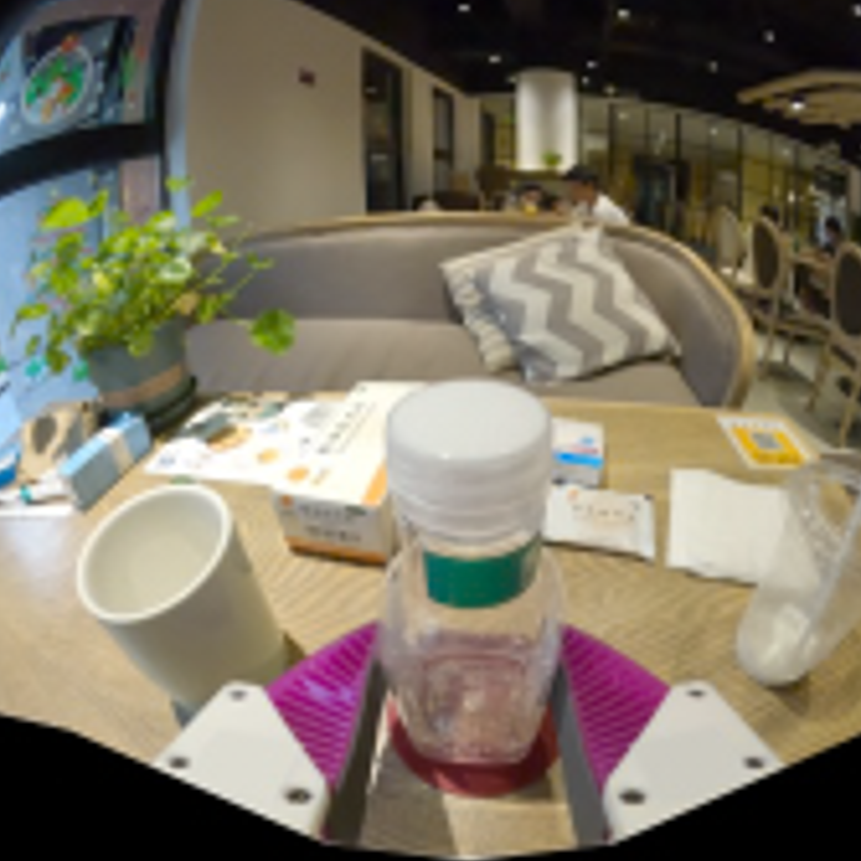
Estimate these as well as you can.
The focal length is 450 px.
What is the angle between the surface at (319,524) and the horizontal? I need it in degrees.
approximately 89 degrees

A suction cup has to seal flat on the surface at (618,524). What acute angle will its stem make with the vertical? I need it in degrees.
approximately 1 degree

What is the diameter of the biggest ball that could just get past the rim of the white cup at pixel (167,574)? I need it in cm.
approximately 8 cm

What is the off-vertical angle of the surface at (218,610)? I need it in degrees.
approximately 2 degrees

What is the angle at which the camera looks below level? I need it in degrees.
approximately 31 degrees

